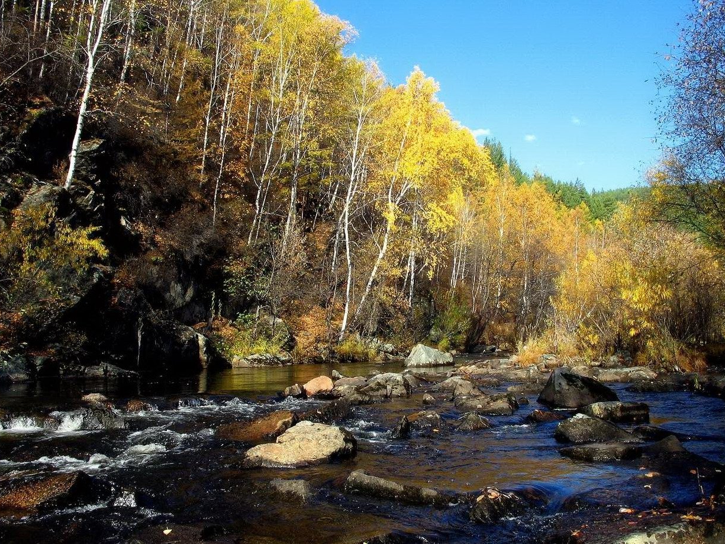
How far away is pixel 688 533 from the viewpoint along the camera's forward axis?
14.5 feet

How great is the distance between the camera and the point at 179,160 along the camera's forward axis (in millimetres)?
25767

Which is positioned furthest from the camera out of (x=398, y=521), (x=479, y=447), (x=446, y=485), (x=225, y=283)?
(x=225, y=283)

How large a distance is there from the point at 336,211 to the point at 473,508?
27025mm

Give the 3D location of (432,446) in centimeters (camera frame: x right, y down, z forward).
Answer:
(124, 310, 887)

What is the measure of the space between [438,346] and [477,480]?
2429 centimetres

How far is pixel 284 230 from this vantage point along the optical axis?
28.1 meters

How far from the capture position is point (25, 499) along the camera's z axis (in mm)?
5744

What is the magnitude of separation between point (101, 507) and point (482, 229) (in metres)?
41.4

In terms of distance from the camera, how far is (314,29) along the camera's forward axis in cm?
2727

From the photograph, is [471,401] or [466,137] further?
[466,137]

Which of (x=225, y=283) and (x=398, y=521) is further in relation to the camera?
(x=225, y=283)

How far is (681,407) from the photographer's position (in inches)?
466

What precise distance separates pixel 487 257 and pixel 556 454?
3393cm

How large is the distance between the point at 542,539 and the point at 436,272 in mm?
34357

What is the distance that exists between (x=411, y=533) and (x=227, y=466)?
3.54 m

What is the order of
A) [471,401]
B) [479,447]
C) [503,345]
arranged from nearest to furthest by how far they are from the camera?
[479,447] < [471,401] < [503,345]

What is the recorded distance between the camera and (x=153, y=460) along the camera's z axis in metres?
7.87

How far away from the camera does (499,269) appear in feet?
131

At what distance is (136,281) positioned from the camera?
64.7 ft

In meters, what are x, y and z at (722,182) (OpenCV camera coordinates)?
(9.59, -2.40, 13.22)

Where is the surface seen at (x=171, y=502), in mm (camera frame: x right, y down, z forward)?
(-2334, 2827, 6133)

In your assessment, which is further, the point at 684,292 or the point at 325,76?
the point at 325,76
